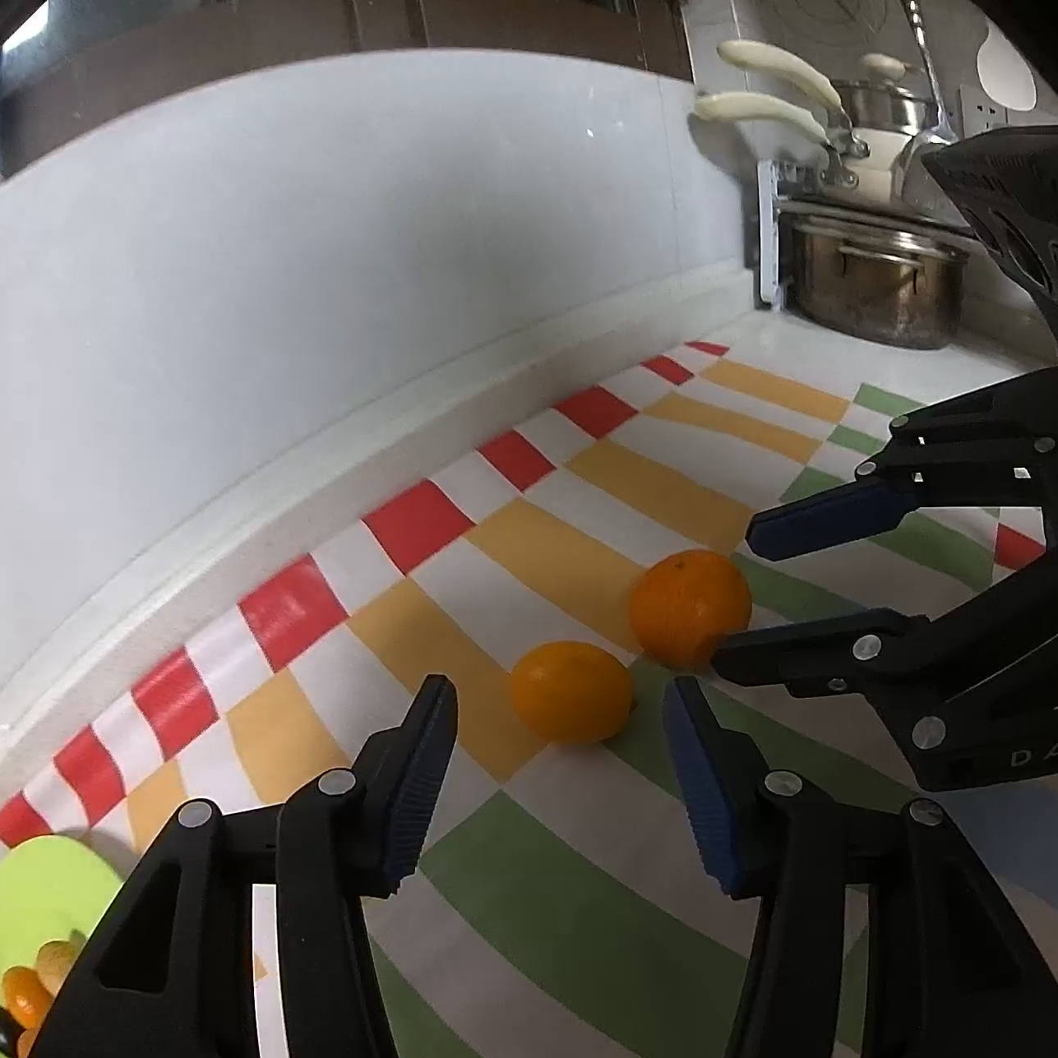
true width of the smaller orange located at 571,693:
3.7 cm
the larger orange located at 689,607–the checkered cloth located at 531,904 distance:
10.0 cm
